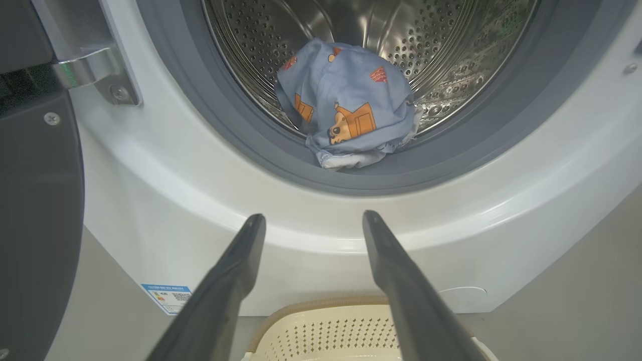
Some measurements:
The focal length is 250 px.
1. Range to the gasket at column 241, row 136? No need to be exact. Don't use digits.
Twenty-two centimetres.
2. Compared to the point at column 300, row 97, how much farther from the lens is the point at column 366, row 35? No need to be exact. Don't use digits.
Eighteen centimetres.
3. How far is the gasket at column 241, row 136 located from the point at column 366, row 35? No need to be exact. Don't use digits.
Thirty-seven centimetres.
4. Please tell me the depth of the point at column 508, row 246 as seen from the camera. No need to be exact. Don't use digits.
Thirty centimetres.
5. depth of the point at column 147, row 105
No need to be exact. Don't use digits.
Nineteen centimetres.
